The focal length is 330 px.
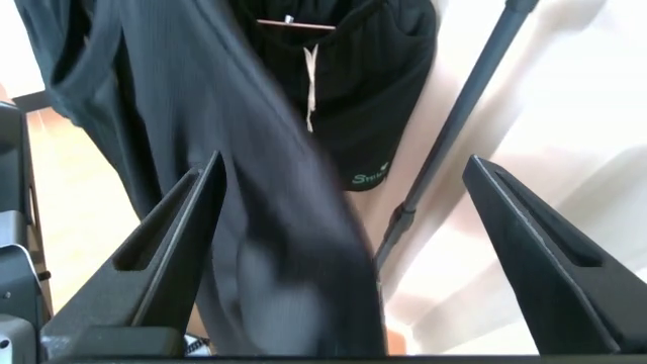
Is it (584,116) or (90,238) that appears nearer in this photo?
(584,116)

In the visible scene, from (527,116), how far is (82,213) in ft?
4.725

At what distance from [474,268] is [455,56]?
1.678ft

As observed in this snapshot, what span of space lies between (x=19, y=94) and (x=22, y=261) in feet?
4.996

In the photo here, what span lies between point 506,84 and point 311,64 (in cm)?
31.3

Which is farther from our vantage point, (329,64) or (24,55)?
(24,55)

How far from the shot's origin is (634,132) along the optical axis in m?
0.410

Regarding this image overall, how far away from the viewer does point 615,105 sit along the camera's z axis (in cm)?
40.7

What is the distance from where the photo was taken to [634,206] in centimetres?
43.4

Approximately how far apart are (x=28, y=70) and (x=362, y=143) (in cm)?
152.2

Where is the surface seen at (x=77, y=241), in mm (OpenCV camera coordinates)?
(-873, 211, 1161)

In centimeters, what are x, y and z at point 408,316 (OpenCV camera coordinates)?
(33.2, 50.5, 121.8)

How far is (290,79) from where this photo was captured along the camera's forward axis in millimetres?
580

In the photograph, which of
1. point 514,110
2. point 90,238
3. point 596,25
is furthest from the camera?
point 90,238

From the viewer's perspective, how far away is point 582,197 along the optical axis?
1.626 ft

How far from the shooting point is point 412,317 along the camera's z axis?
47.10 inches

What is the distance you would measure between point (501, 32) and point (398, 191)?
2.029 ft

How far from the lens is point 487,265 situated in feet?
2.470

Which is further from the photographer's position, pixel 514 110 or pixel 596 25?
pixel 514 110

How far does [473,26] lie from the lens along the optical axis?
50.6 cm

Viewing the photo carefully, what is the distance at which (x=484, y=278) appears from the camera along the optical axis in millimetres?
769

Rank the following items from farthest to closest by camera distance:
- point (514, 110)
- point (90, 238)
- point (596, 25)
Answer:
point (90, 238), point (514, 110), point (596, 25)

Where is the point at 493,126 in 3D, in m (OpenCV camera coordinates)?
(0.291, -0.093, 0.544)
